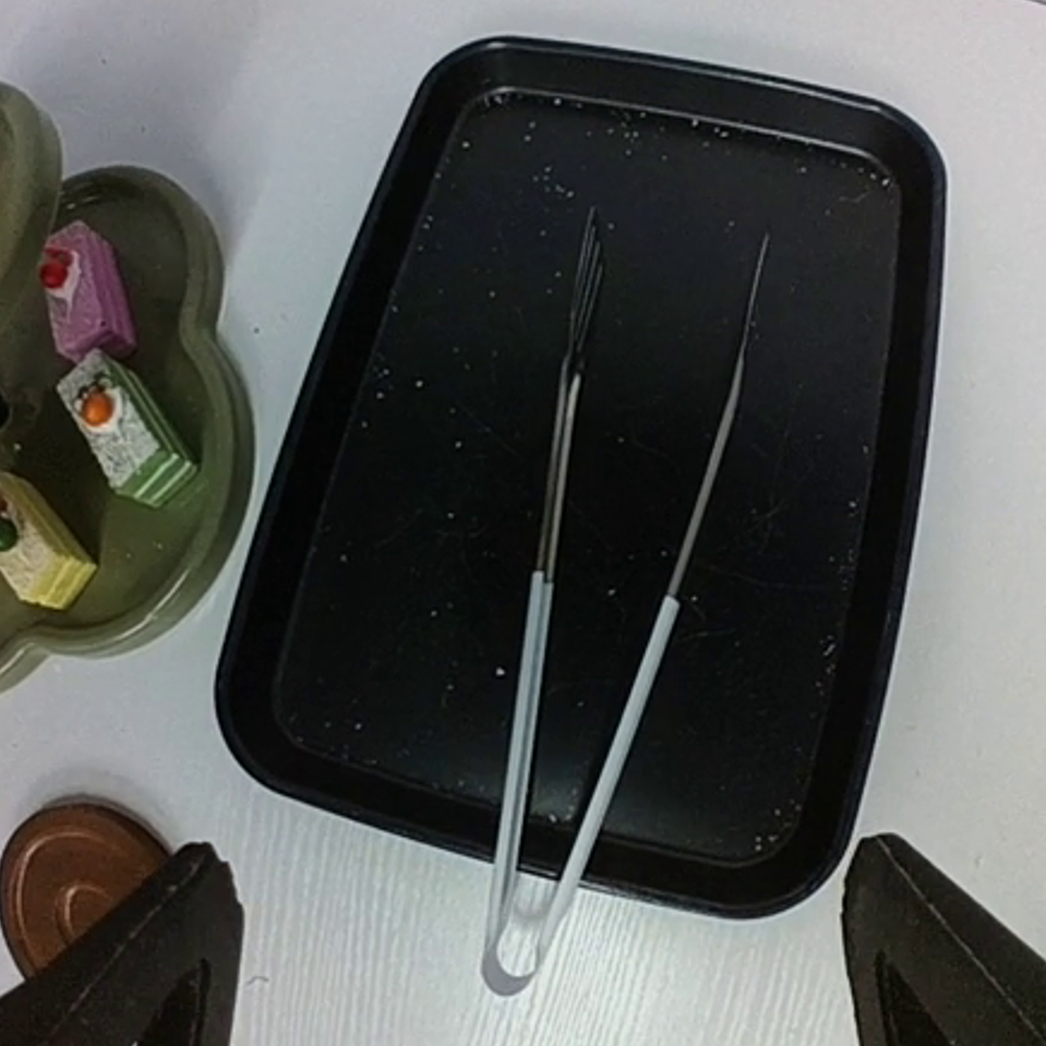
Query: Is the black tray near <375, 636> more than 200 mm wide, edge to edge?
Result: Yep.
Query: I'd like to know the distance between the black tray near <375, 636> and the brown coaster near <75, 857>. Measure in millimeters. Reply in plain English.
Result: About 174 mm, straight-line.
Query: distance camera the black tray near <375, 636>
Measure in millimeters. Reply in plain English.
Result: Around 314 mm.
